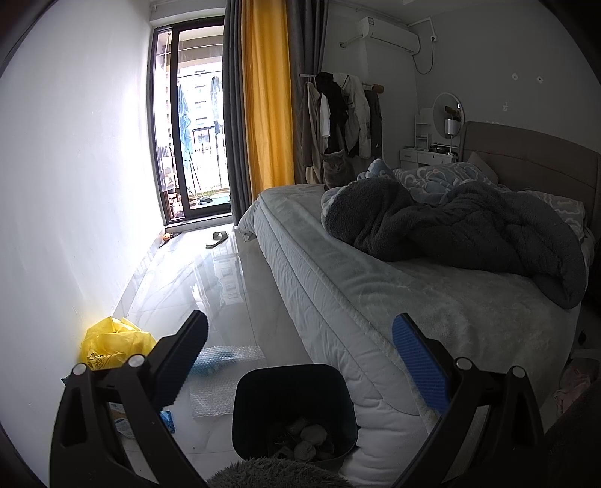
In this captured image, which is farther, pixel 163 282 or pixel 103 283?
pixel 163 282

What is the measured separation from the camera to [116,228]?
1028 millimetres

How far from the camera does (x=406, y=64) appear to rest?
1900mm

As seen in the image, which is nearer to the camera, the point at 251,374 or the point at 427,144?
the point at 251,374

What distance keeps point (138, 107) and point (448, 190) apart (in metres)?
2.232

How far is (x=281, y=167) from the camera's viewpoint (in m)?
1.974

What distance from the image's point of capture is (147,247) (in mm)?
1506

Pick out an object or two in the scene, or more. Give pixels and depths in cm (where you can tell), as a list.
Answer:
- balcony door [195, 131]: 187.7 cm
- dark bin [293, 409]: 49.0 cm
- yellow plastic bag [112, 344]: 58.9 cm
- grey cat [335, 169]
- dark blanket [450, 229]: 47.5 cm
- slipper [217, 239]: 178.8 cm

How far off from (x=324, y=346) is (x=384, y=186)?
1.306 ft

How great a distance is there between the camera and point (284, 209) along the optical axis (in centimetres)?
91.6

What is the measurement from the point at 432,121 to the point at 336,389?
9.161 ft

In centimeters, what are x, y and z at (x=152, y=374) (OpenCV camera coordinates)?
(-5.6, 4.8, 6.6)

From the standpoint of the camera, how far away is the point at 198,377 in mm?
667

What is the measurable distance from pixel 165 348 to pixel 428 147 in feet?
9.353

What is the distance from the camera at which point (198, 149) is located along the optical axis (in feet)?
6.443

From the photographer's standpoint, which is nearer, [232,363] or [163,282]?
[232,363]

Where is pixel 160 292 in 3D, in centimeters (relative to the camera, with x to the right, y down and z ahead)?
(-80.7, 25.7, 115.4)

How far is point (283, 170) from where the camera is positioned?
1988 mm
